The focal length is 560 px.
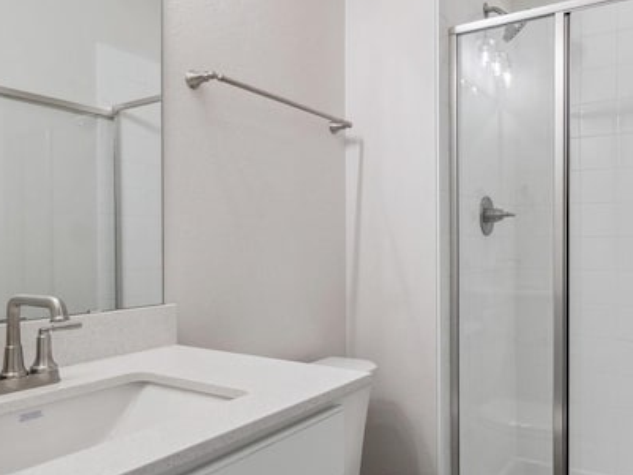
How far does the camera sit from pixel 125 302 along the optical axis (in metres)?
1.26

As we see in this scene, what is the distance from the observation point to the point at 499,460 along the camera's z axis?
77.9 inches

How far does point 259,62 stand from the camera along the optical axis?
1646mm

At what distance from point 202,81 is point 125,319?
613 millimetres

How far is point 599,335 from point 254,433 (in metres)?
1.98

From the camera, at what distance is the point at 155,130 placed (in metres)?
1.35

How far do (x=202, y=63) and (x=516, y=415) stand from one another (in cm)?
162

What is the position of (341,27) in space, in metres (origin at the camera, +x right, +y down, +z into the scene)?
(0.09, -0.75, 2.01)

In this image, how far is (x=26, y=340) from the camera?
107cm

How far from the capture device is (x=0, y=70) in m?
1.07

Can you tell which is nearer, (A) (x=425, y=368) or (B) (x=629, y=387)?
(A) (x=425, y=368)

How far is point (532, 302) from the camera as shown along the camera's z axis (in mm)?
1960

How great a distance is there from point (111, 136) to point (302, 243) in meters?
0.71

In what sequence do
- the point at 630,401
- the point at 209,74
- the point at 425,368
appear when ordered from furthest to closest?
the point at 630,401 > the point at 425,368 > the point at 209,74

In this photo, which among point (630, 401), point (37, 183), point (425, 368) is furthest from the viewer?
point (630, 401)

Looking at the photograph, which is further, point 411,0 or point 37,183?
point 411,0

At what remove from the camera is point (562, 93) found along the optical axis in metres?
1.75

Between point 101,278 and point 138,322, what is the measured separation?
4.8 inches

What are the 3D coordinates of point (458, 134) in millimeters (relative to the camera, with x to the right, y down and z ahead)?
(485, -348, 1875)

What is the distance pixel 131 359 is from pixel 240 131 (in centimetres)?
69

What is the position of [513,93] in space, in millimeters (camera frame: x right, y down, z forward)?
(709, -514, 1968)

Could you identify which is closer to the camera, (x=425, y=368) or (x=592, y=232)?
(x=425, y=368)

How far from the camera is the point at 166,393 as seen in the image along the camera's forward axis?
3.37 feet
